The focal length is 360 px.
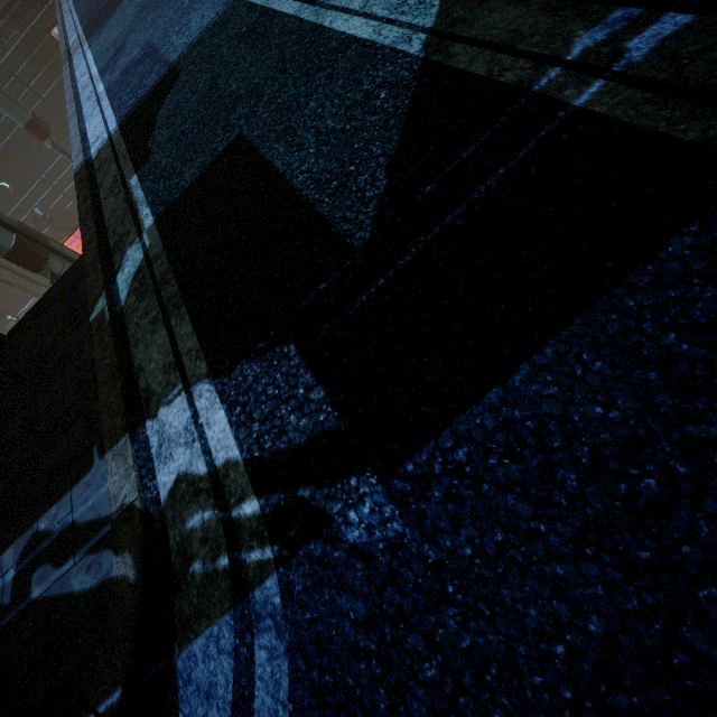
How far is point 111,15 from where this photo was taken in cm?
1049

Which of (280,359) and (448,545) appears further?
(280,359)

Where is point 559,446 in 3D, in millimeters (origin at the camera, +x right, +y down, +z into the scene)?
(810, 354, 1443)

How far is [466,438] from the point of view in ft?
5.31

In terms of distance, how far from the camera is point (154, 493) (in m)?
2.45

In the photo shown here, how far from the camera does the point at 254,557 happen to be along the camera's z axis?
1.89 meters

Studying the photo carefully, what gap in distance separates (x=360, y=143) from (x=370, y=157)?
22 centimetres

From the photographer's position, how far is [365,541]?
166 centimetres

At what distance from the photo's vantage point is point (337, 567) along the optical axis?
167 cm

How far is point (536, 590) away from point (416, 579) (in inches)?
18.0

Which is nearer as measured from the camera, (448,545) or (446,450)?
(448,545)

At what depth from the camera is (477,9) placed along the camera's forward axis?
2.72 meters

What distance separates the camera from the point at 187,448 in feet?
7.93

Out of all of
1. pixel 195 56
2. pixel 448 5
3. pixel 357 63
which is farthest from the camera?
pixel 195 56

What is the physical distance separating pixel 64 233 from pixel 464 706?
164ft

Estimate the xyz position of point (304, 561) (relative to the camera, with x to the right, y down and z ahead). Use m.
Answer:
(-0.27, 1.00, 1.76)

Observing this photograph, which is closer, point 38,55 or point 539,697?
point 539,697

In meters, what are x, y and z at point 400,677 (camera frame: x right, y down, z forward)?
(0.16, 1.25, 1.41)

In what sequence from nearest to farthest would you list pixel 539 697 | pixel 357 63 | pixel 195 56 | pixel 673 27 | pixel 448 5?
pixel 539 697
pixel 673 27
pixel 448 5
pixel 357 63
pixel 195 56

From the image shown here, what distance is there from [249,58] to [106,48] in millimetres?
7751

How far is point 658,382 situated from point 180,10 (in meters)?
9.87

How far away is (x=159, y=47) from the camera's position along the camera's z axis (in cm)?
661

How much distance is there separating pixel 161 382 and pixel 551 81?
11.0 feet
